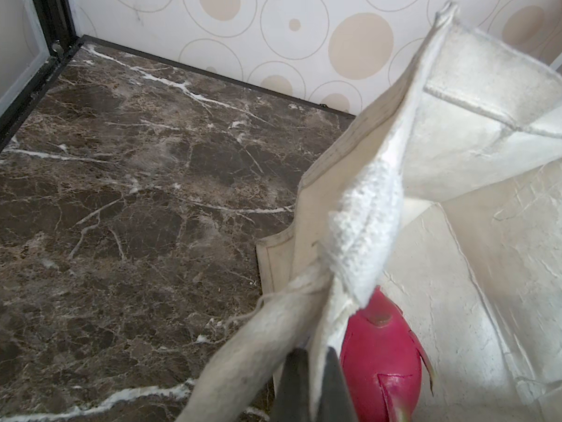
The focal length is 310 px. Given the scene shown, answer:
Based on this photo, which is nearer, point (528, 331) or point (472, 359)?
point (528, 331)

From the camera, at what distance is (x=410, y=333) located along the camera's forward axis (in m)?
0.269

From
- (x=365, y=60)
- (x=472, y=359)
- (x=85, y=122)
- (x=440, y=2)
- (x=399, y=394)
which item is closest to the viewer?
(x=399, y=394)

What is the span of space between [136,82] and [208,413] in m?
0.458

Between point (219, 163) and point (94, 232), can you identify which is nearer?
point (94, 232)

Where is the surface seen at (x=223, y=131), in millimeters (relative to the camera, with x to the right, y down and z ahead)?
(-78, -105, 440)

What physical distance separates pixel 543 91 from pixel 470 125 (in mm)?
32

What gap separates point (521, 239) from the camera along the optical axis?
229 mm

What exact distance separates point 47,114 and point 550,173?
494mm

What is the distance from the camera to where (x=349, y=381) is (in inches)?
10.06

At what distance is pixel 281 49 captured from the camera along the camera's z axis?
0.490m

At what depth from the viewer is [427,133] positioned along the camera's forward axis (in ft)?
0.510

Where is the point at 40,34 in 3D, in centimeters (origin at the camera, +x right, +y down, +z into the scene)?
(-34.0, -23.6, 46.3)

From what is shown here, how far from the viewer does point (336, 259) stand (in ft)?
0.266

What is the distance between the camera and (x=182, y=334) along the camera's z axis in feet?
0.996

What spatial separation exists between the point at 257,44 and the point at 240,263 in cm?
33.0

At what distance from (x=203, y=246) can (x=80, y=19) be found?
39.0 cm

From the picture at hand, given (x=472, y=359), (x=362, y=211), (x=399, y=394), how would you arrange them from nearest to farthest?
(x=362, y=211) → (x=399, y=394) → (x=472, y=359)

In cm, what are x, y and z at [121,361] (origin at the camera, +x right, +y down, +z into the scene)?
(-13.1, 11.5, 28.3)

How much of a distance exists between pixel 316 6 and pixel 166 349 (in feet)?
1.461

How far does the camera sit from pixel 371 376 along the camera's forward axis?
25.0 centimetres

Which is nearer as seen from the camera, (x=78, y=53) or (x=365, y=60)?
(x=78, y=53)

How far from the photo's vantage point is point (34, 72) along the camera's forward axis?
46.5 cm
